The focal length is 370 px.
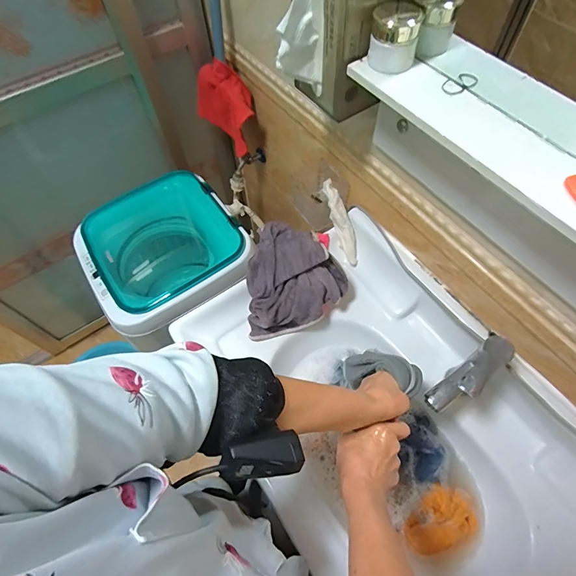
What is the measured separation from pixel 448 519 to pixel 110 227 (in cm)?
106.5

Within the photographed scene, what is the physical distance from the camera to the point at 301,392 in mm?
382

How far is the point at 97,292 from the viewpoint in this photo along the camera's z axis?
91.6 cm

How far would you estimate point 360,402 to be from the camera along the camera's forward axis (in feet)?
1.400

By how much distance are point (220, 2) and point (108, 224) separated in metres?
0.628

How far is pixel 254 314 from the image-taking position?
743 mm

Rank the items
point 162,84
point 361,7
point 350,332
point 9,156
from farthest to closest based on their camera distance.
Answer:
point 162,84 > point 9,156 > point 350,332 > point 361,7

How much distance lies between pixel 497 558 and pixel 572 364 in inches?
13.26

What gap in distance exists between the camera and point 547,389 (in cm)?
61.7

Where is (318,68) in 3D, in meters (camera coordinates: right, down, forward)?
(0.047, -0.333, 0.569)

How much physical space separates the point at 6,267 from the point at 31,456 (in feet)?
3.914

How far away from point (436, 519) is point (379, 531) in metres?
0.387

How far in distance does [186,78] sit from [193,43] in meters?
0.104

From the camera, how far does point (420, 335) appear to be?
75.8cm

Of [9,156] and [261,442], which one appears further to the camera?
[9,156]

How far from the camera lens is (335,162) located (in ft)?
2.763

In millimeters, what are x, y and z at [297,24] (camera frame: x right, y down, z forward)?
(13, -360, 512)

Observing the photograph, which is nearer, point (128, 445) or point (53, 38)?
point (128, 445)

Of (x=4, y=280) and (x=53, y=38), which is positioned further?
(x=4, y=280)

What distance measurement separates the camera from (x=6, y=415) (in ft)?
0.627

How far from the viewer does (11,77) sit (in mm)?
866

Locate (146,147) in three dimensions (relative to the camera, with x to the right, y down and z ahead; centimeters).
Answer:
(-45.6, -45.4, 120.9)

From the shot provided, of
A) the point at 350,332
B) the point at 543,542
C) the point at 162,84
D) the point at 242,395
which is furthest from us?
the point at 162,84
